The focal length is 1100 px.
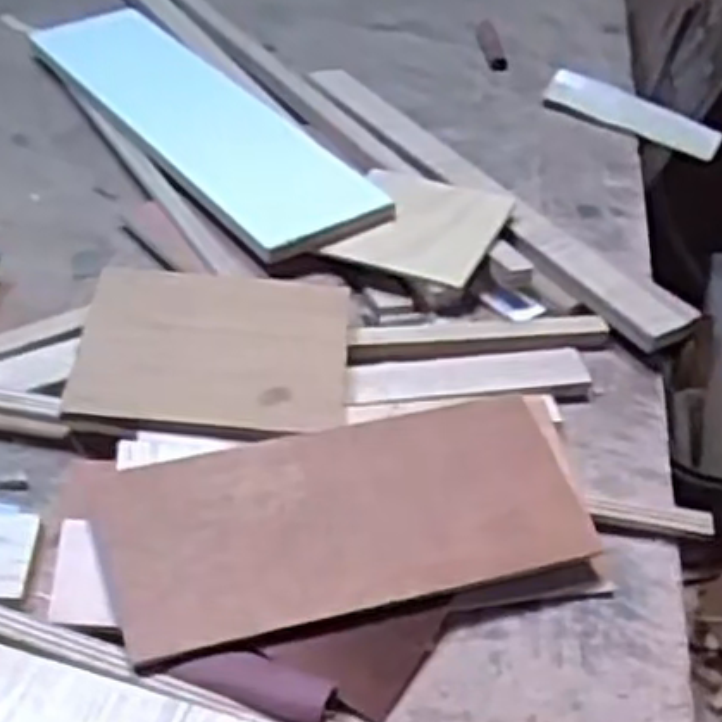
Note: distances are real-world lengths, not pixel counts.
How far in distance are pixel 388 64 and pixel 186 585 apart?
90.9cm

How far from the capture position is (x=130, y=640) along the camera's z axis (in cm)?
63.5

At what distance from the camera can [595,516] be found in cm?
78.1

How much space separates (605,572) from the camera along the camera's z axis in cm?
74.2

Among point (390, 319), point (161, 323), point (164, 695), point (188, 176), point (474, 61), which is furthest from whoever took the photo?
point (474, 61)

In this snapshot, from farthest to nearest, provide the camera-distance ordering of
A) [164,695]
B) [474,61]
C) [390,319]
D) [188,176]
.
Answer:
1. [474,61]
2. [188,176]
3. [390,319]
4. [164,695]

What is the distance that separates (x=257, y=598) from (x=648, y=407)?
1.321ft

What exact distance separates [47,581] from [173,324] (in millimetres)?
247

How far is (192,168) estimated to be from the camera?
1.065 meters

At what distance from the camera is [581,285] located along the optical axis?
97.8 centimetres

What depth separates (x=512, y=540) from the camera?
73.3 cm

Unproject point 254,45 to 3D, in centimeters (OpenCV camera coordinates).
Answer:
(-13.3, -38.7, 140.0)

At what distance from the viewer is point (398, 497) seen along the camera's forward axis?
2.402 feet

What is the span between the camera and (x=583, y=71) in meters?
1.421

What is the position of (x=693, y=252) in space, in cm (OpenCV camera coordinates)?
(51.4, -16.5, 178.0)

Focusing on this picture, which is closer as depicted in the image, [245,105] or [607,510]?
[607,510]

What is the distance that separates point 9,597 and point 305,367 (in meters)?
0.293

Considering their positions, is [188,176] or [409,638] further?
[188,176]

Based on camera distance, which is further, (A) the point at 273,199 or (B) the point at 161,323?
(A) the point at 273,199

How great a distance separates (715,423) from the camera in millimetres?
1770

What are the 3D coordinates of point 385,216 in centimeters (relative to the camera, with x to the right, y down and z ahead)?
(2.0, -12.7, 99.7)

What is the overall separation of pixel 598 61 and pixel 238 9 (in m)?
0.471

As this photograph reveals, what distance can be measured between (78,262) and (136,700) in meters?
0.502
